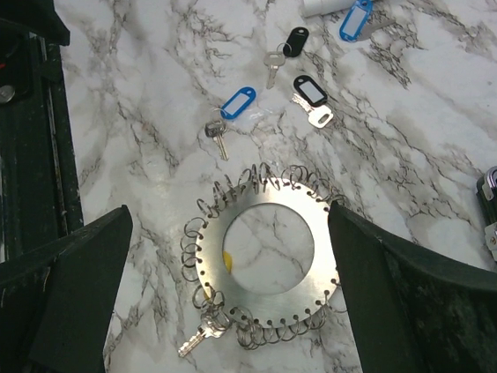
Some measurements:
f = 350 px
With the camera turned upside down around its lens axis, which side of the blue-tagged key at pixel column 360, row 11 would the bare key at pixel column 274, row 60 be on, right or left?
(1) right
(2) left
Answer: 1
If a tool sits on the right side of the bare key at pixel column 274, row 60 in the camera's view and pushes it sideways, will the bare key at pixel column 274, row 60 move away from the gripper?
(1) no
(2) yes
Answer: 1
